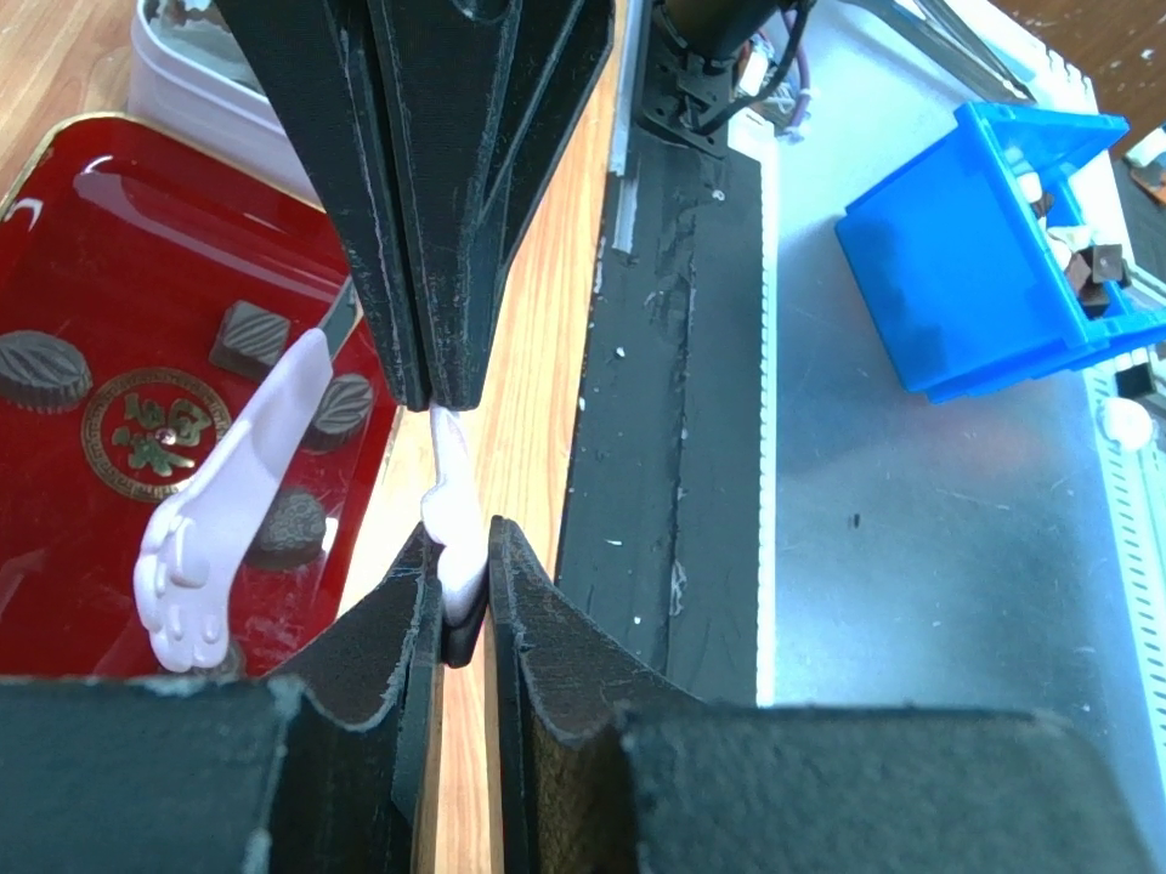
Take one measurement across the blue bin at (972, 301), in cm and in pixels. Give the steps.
Actual span: about 16.4 cm
Opposite edges: (959, 109), (1074, 368)
Span in the image = sqrt((1074 - 959)^2 + (368 - 109)^2) = 283 px
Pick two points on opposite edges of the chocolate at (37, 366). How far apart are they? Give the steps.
Actual span: about 2.8 cm
Opposite edges: (23, 406), (50, 335)
Span in the image = sqrt((50 - 23)^2 + (406 - 335)^2) = 76 px
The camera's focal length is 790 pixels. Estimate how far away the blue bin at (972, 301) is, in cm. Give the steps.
Depth = focal length * actual span / span in the image = 790 * 16.4 / 283 = 45.8 cm
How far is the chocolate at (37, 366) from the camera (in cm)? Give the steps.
Depth = focal length * actual span / span in the image = 790 * 2.8 / 76 = 29.1 cm
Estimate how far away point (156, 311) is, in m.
0.319
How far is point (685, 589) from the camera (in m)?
0.388
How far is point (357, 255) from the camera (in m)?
0.125
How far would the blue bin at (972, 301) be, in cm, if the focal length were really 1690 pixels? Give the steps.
Depth = focal length * actual span / span in the image = 1690 * 16.4 / 283 = 97.9 cm
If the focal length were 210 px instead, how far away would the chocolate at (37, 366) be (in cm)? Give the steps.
Depth = focal length * actual span / span in the image = 210 * 2.8 / 76 = 7.7 cm
